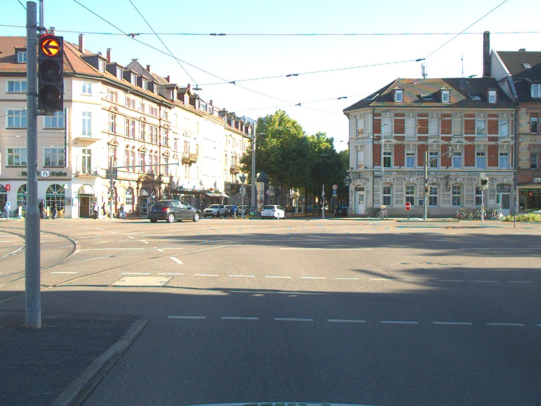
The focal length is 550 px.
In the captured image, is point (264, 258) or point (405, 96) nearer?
point (264, 258)

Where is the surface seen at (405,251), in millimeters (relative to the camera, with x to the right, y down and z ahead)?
(3955, 1371, 16144)

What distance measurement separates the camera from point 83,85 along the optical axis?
57086 mm

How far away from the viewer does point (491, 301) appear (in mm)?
8656

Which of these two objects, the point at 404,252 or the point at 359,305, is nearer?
the point at 359,305

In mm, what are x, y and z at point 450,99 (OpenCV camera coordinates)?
(19322, -10546, 59074)

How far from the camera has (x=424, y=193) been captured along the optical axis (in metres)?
53.3

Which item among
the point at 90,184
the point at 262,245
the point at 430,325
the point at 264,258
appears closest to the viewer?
the point at 430,325

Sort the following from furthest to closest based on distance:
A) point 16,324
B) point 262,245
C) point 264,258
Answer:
1. point 262,245
2. point 264,258
3. point 16,324

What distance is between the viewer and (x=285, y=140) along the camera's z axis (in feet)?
230

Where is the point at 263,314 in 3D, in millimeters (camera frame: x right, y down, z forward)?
(-96, 1422, 7342)

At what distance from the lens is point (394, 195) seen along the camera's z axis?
5820 cm

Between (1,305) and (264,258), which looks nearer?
(1,305)

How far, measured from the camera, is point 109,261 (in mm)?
12661

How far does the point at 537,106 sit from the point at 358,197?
21054 millimetres

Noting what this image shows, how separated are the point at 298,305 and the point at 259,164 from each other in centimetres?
6139

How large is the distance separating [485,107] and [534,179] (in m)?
8.65

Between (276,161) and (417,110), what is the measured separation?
18.2 metres

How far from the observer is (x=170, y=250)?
15.3 meters

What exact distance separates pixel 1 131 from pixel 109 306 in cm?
5598

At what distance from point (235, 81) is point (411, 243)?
827 centimetres

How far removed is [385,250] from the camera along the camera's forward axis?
16686mm

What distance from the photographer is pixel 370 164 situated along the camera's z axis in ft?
191
